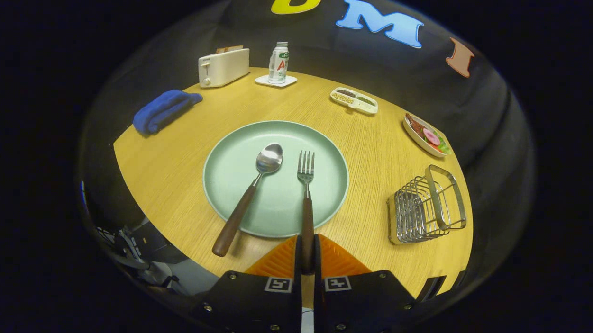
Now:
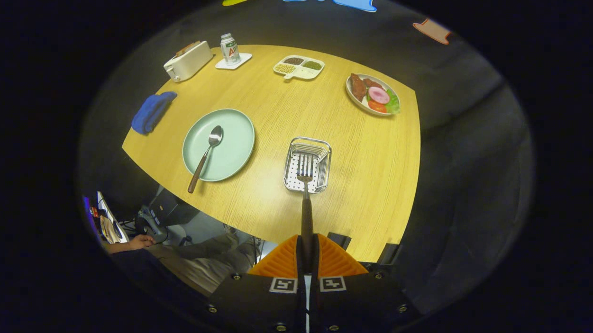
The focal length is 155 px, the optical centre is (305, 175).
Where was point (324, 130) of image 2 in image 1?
[407, 170]
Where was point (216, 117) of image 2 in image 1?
[271, 131]
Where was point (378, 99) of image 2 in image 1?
[433, 140]
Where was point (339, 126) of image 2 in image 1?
[416, 167]
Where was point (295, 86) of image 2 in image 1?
[359, 119]
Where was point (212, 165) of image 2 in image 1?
[261, 206]
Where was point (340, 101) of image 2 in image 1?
[405, 141]
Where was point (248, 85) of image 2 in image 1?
[305, 106]
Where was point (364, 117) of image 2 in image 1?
[428, 158]
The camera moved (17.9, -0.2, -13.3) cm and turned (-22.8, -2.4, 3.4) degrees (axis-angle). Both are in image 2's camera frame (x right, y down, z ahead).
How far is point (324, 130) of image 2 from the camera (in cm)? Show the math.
Match in image 1: (407, 170)
Lens distortion: too large to triangulate
Estimated depth ≈ 38.0 cm
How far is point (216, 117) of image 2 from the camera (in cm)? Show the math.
Match in image 1: (271, 131)
Lens distortion: too large to triangulate
Estimated depth ≈ 34.8 cm
